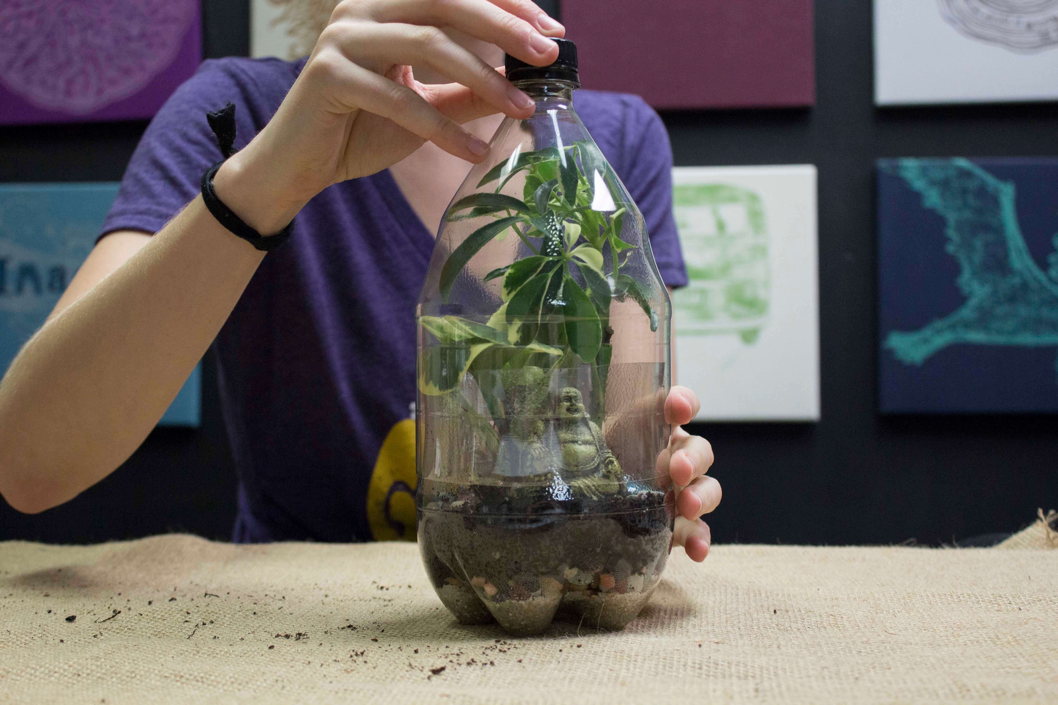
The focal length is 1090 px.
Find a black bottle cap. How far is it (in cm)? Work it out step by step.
Location: (548, 71)
Endpoints: (507, 71), (576, 61)
Size in the image = sqrt((576 - 507)^2 + (71 - 61)^2) = 70 px
Physical size: about 3.3 cm
Distance = focal length * physical size / size in the image = 1090 * 3.3 / 70 = 51.4 cm
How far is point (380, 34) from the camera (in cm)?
51.2
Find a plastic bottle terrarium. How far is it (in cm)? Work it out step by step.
Location: (543, 383)
Endpoints: (543, 628), (560, 40)
Size in the image = sqrt((560 - 543)^2 + (628 - 40)^2) = 588 px
Physical size: about 27.2 cm
Distance = focal length * physical size / size in the image = 1090 * 27.2 / 588 = 50.4 cm
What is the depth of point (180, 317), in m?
0.611
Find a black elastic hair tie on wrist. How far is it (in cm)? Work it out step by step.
Location: (210, 195)
Endpoints: (210, 112), (257, 248)
Size in the image = sqrt((257 - 210)^2 + (248 - 112)^2) = 144 px
Physical size: about 7.6 cm
Distance = focal length * physical size / size in the image = 1090 * 7.6 / 144 = 57.5 cm
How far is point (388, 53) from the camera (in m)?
0.515
